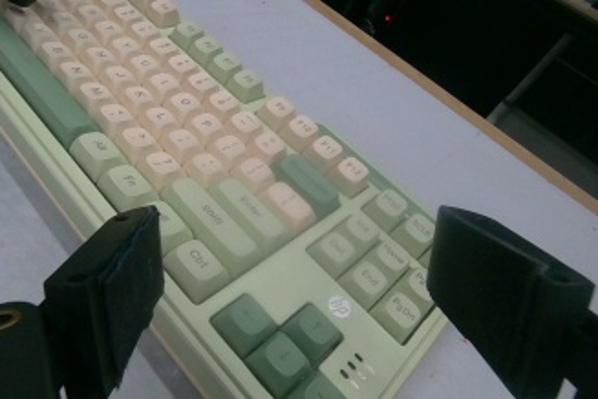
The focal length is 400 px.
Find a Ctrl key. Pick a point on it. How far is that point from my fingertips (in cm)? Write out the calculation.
Where the fingertips would meet: at (295, 242), depth ≈ 11.2 cm
Ctrl key: at (196, 269), depth ≈ 15.0 cm
Forward = object depth - fingertip depth = 15.0 - 11.2 = 3.8 cm
Right of the fingertips ≈ -3.4 cm
Down from the fingertips ≈ 1.3 cm
Distance = sqrt(forward^2 + right^2 + down^2) = sqrt(3.8^2 + (-3.4)^2 + 1.3^2) = 5.3 cm
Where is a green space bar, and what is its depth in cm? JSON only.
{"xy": [64, 116], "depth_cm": 18.1}
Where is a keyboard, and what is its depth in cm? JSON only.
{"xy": [299, 323], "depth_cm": 15.0}
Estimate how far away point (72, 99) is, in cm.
19.1
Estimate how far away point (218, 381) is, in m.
0.136
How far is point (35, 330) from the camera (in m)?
0.062
